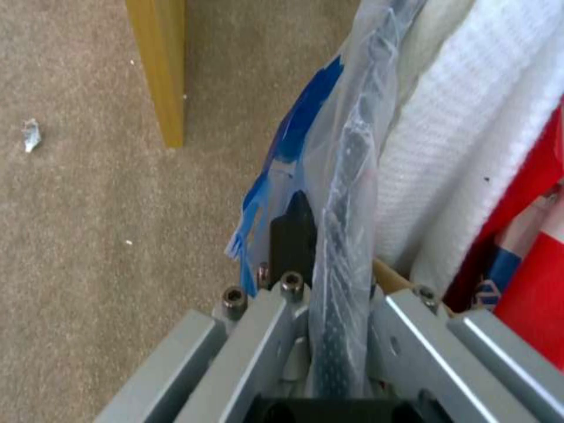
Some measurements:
> Report the depth value at pixel (123, 304).
The distance between the lens and pixel (123, 304) is 34.1 cm.
> How far would I have to move to get from pixel (123, 304) to pixel (482, 154) in a straight line?
Taking depth into account, pixel (123, 304) and pixel (482, 154) are 36.5 cm apart.
> Estimate the distance from the camera to pixel (482, 154).
Pixel (482, 154) appears at a camera distance of 11.7 cm.
> distance camera pixel (49, 229)
Measured from the camera, pixel (49, 229) is 35.0 cm away.
> which one is more distant pixel (115, 97) or pixel (23, 377)
Comparing how far pixel (115, 97) and pixel (23, 377) are from the camera, the farther is pixel (115, 97).
> Can you tell how far pixel (416, 350) is from the camera?
The range from the camera to pixel (416, 350) is 7.6 cm.
> I'd like the distance from the camera to pixel (428, 388).
Pixel (428, 388) lies at roughly 7.3 cm from the camera.
> How much is the distance from pixel (115, 97) to pixel (49, 229)?
Between pixel (115, 97) and pixel (49, 229), the distance is 16.0 cm.
